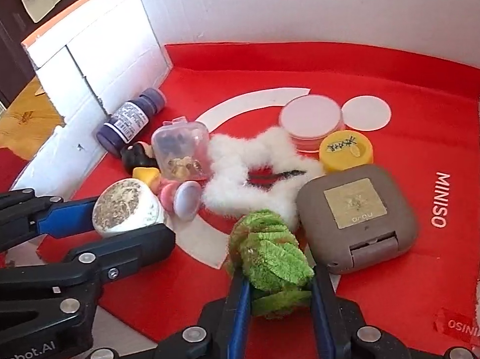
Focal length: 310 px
Does a band rising from the image's bottom edge touch the white fluffy scrunchie @ (254, 174) before it touches the fuzzy green scrunchie @ (270, 261)?
=> No
Once the photo is flipped left to right, which side of the frame holds the grey square case @ (355, 219), right or left?
=> Left
